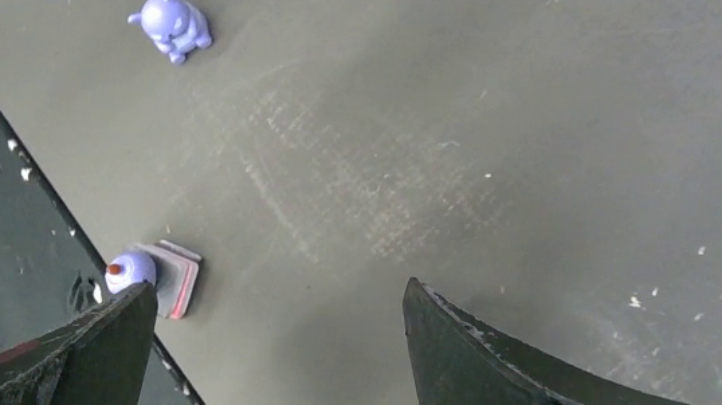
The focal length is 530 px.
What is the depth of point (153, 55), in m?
0.215
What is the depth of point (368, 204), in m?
0.180
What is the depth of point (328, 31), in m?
0.188
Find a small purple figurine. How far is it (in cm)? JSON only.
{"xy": [175, 23], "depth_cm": 18.9}
